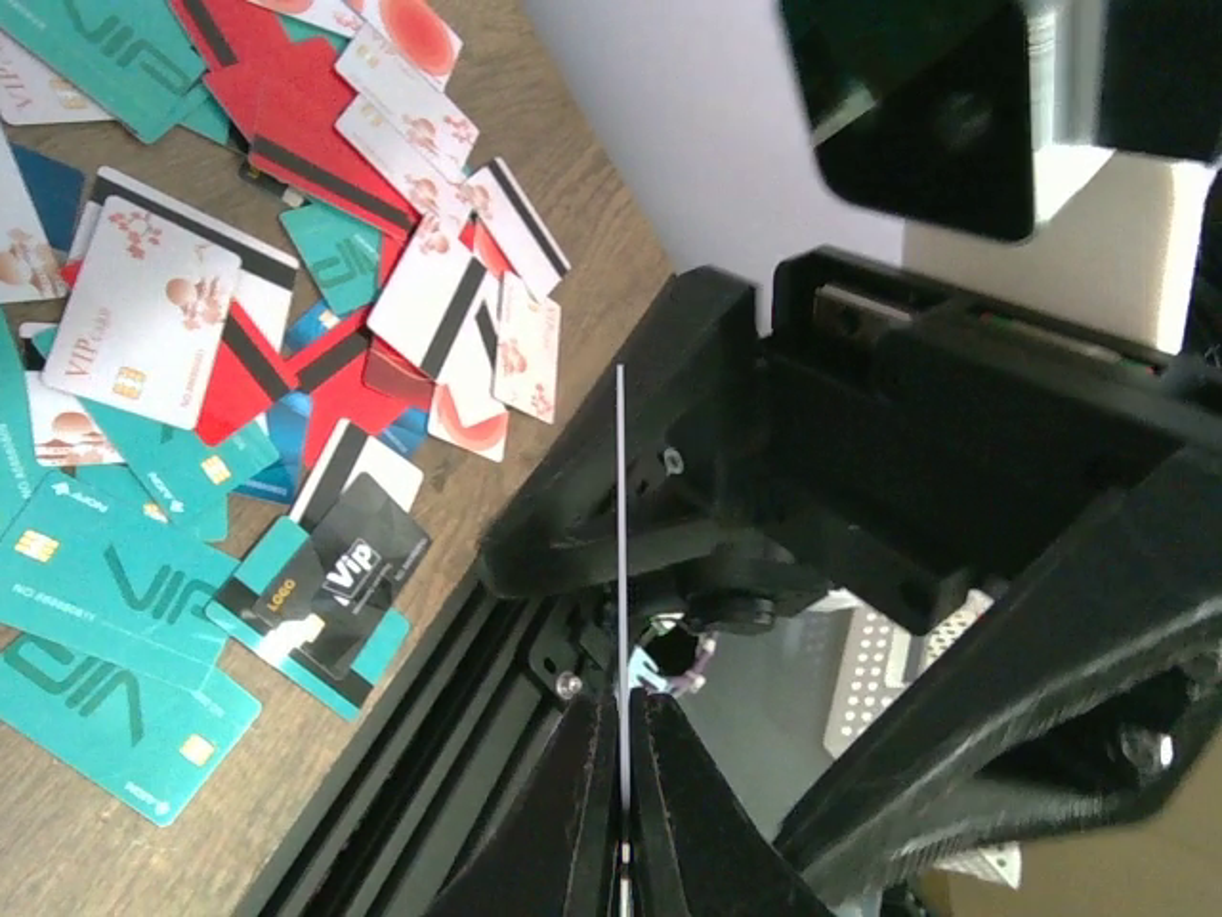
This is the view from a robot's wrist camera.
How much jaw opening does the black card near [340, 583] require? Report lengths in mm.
50 mm
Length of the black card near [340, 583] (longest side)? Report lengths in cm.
7 cm
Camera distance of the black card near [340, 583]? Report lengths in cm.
35 cm
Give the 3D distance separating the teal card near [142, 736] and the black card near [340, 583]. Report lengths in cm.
10 cm
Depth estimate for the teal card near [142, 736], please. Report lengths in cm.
28 cm
